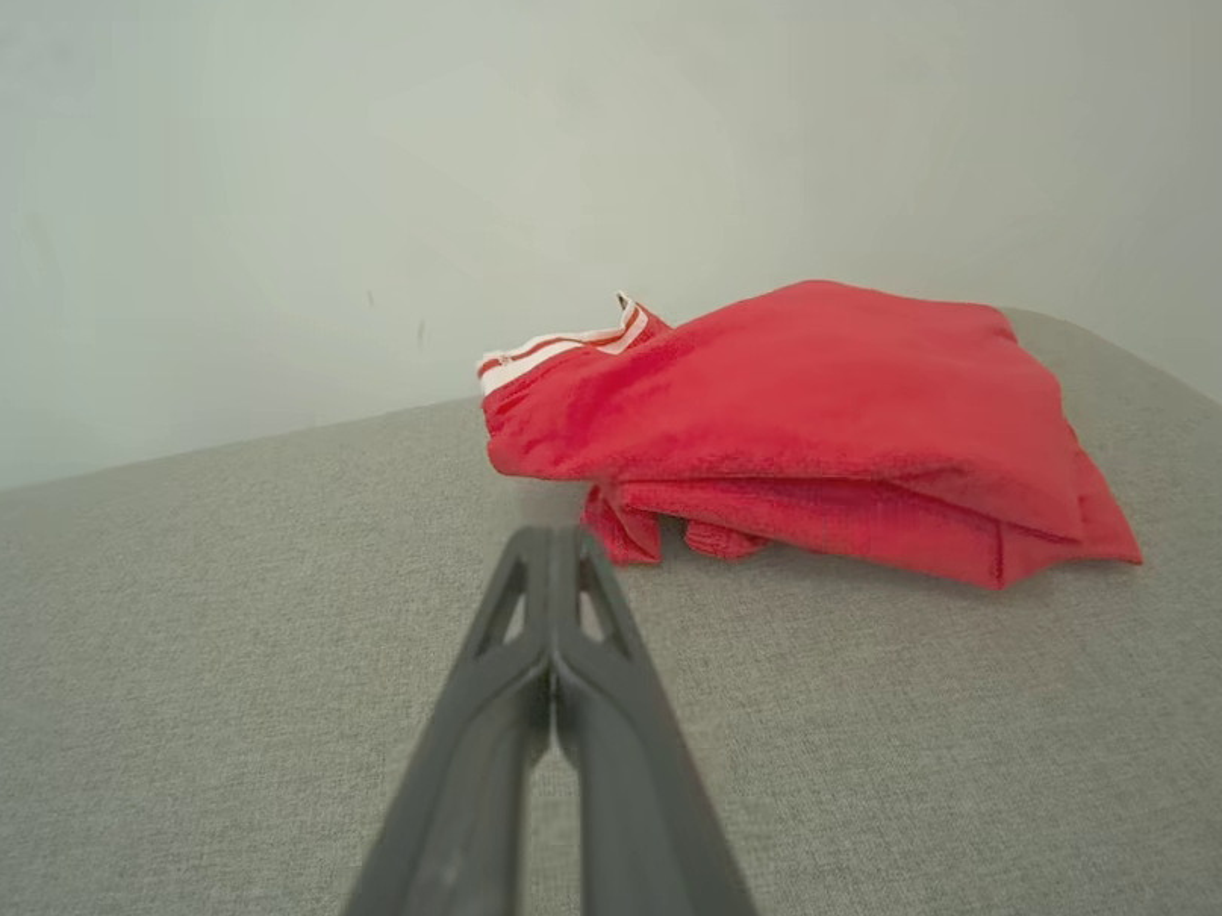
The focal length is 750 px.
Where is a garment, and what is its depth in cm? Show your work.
Pixel: (821, 426)
Edges: (482, 408), (1079, 445)
Apparent span = sqrt((1079 - 482)^2 + (445 - 408)^2) = 598 px
True span ≈ 20.8 cm
Distance = focal length * true span / apparent span = 750 * 20.8 / 598 = 26.1 cm
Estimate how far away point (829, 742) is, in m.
0.216
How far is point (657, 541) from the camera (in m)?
0.275
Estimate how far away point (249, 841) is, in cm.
21.6
